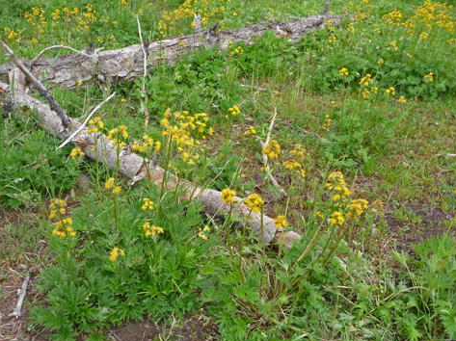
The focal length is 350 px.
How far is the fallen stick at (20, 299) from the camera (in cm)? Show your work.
Endpoints: (29, 273), (10, 317)
Actual size ≈ 35.3 cm
Apparent size = √((29 - 10)² + (317 - 273)²) = 48 px
Depth = focal length · actual size / apparent size = 350 · 35.3 / 48 = 257.4 cm
